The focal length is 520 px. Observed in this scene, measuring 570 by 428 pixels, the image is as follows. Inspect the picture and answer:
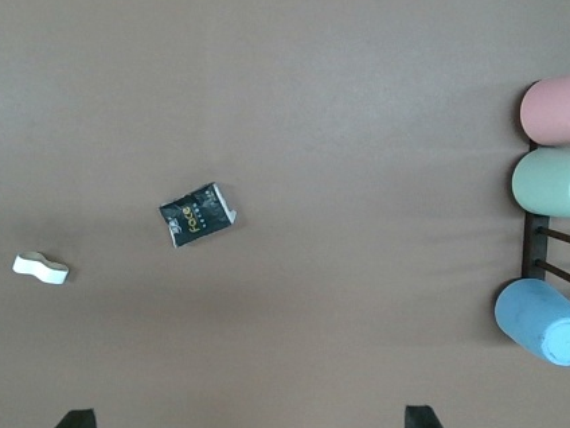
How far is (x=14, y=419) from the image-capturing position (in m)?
0.699

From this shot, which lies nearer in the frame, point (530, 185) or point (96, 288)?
point (530, 185)

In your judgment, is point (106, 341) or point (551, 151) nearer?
point (551, 151)

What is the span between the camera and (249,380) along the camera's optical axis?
0.681m

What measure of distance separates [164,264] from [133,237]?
0.168ft

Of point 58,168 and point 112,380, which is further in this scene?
point 112,380

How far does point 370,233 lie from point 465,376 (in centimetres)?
23.0

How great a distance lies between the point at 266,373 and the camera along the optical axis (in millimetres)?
678

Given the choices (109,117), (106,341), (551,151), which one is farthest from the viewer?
(106,341)

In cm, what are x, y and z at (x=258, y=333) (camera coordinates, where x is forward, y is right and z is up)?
(67.0, -3.4, -15.4)

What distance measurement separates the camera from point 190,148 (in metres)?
0.635

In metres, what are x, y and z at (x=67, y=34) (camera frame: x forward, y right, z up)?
(0.614, -0.255, 0.211)

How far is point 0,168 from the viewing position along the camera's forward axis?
2.108 ft

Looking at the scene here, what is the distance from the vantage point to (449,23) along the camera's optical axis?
0.602 meters

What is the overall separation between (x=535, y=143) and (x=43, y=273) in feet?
2.041

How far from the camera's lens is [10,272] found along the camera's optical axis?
2.182 ft

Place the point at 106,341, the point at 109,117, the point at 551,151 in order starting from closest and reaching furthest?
the point at 551,151, the point at 109,117, the point at 106,341

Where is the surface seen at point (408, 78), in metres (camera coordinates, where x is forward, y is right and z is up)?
(0.615, 0.145, 0.159)

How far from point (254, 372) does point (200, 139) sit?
30.7cm

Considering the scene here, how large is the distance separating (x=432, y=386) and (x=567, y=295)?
0.681 feet

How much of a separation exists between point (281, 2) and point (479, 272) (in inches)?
15.97

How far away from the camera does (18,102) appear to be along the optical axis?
2.061ft

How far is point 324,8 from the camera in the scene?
23.79 inches
